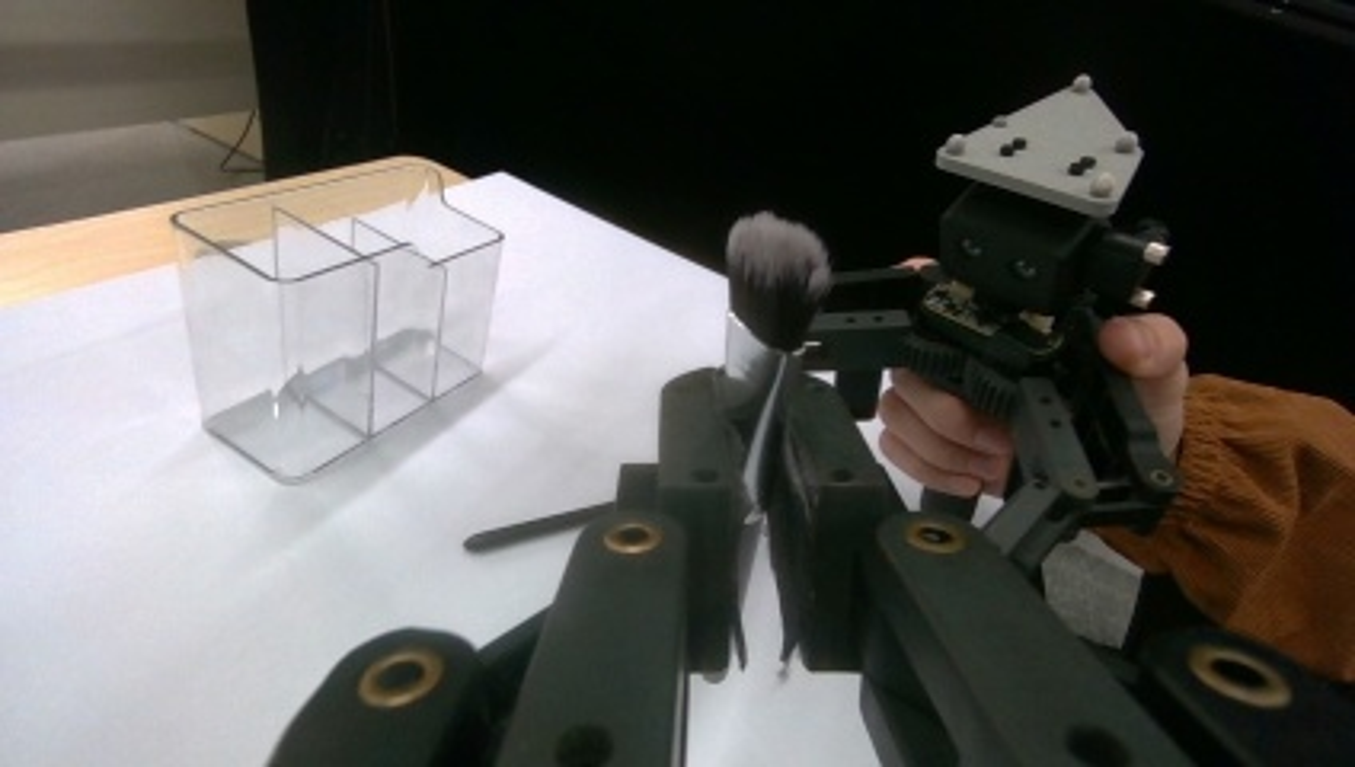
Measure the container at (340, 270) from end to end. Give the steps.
Physical size ≈ 13.2 cm
Opposite edges: (194, 356), (494, 290)
Size in the image = √((494 − 194)² + (356 − 290)²) = 307 px
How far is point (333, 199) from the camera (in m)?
0.308
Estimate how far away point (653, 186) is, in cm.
104.3
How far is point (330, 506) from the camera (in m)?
0.291
